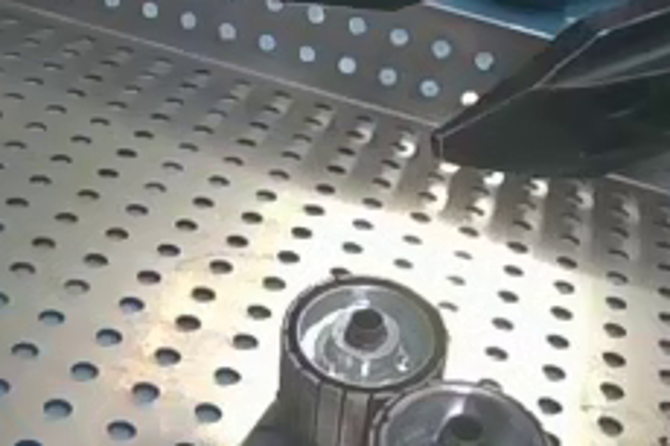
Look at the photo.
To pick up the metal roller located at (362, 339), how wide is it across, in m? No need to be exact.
About 0.04 m.
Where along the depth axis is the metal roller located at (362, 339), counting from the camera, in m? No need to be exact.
Its depth is about 0.24 m.
